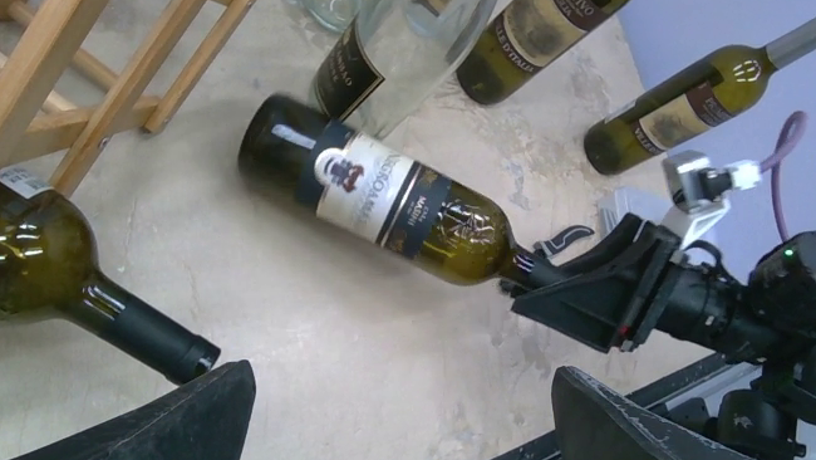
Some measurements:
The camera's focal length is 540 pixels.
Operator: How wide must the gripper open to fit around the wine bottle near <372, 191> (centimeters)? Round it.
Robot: 7cm
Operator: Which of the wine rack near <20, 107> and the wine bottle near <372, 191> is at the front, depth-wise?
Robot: the wine rack
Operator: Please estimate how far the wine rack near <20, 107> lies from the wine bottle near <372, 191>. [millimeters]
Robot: 225mm
